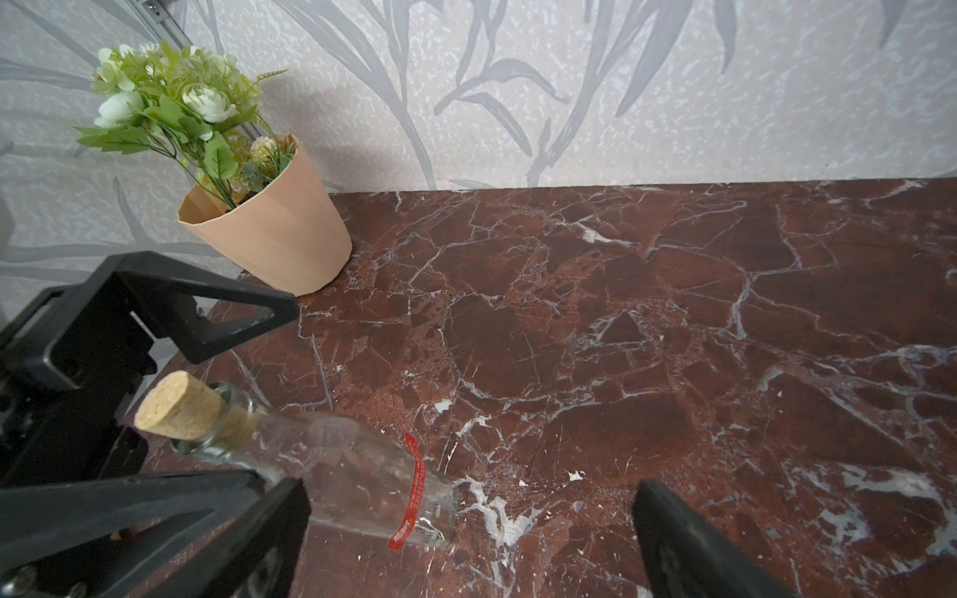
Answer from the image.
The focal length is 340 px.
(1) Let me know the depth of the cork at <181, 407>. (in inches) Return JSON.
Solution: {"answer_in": 5}
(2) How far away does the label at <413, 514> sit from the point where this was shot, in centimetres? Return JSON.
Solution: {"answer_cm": 22}
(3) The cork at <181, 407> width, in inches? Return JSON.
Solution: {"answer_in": 1}
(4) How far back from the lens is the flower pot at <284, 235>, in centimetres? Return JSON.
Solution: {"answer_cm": 49}
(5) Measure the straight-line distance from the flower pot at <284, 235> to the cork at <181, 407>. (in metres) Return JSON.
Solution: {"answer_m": 0.41}
